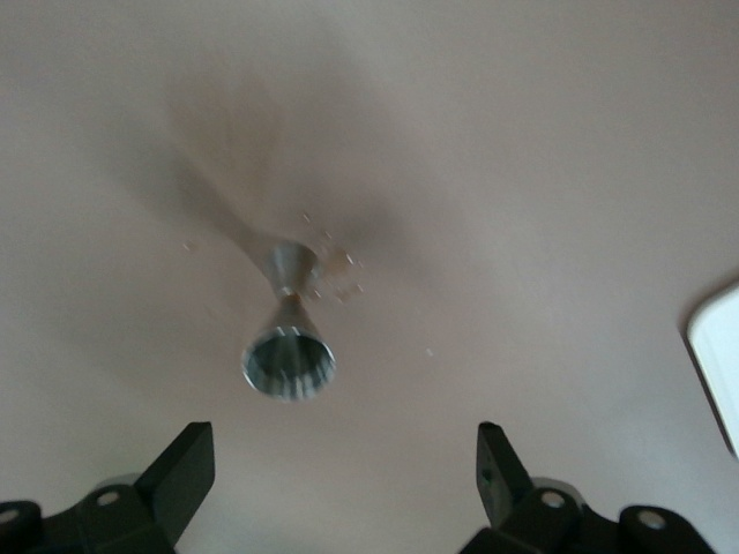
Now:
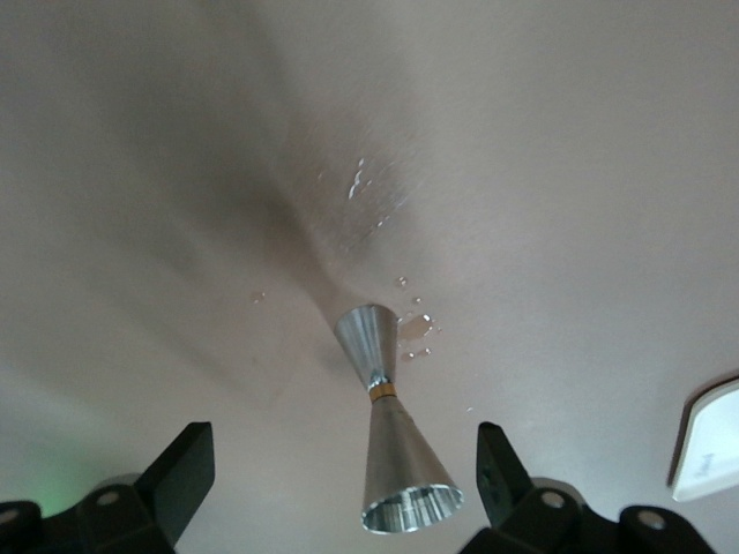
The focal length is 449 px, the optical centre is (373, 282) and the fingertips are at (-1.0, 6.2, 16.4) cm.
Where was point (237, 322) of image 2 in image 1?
[182, 274]
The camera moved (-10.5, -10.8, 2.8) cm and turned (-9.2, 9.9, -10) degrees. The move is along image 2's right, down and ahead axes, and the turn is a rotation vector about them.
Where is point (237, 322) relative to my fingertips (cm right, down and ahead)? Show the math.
Same point in image 1: (182, 274)
Lens distortion: small
Corrected for the turn = (182, 274) rotated by (9.2, -9.9, 10) degrees = (88, 152)
Parallax in y = 152 − 322 = -170 px
Pixels from centre = 152 − 282 = -130 px
Depth = (focal length × move down − pixels from centre × move ahead) / parallax = (449 × (-10.8) − (-130) × 2.8) / (-170) = (-4849.2 − (-364)) / (-170) = -4485.2 / (-170) = 26.4 cm
Right of the camera = (x − centre x) × depth / focal length = (237 − 373) × 26.4 / 449 = -8.0 cm
Down from the camera = (y − centre y) × depth / focal length = (322 − 282) × 26.4 / 449 = 2.4 cm
From the fingertips = (right, down, depth) − fingertips = (-8.0, 2.4, 26.4) − (-1.0, 6.2, 16.4) = (-7.0, -3.8, 10.0) cm
Would the fingertips close on that exact spot? no
